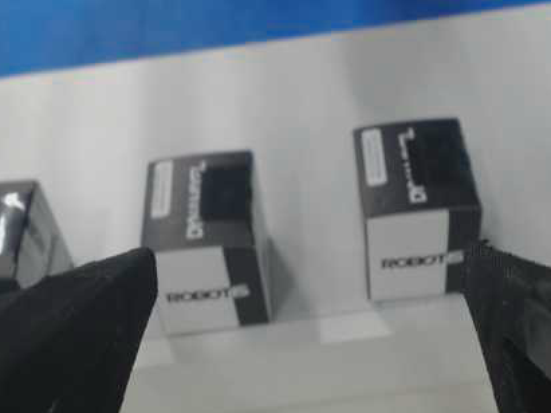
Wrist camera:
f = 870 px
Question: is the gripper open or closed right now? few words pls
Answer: open, fingers wide apart

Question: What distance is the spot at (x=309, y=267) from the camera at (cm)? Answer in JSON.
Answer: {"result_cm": 40.8}

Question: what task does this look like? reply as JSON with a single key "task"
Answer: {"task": "picking up small black and white boxes"}

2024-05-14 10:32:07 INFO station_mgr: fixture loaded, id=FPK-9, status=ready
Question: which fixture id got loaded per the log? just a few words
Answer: fixture FPK-9

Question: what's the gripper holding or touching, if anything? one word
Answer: nothing

